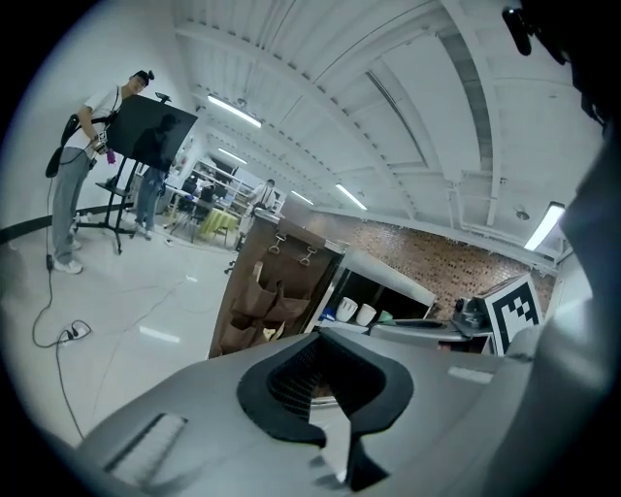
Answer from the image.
Can you tell me whether the spot at pixel 413,135 or the spot at pixel 246,159 is closer to the camera?
spot at pixel 413,135
For this image, is the camera closer to the spot at pixel 378,187 or not, when compared with the spot at pixel 397,277?
No.
what is distance between the spot at pixel 413,135 and the spot at pixel 246,159
In m, please. Roughly is fine. Number only.
4.6
Checking: how far is the spot at pixel 402,196 from my camera right now in m? Roughly is fine. Number only.
2.8
Would you say the spot at pixel 295,203 lies more than 10 meters from where the camera is?
No.
What depth does the camera see the spot at pixel 343,116 at in m? Roughly is fine. Number only.
1.6
